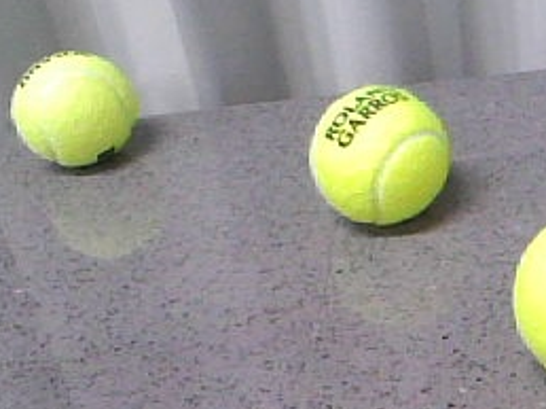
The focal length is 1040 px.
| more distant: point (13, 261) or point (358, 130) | Point (13, 261) |
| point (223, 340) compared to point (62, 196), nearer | Point (223, 340) |
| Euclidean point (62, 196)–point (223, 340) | 195 mm |
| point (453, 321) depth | 435 mm |
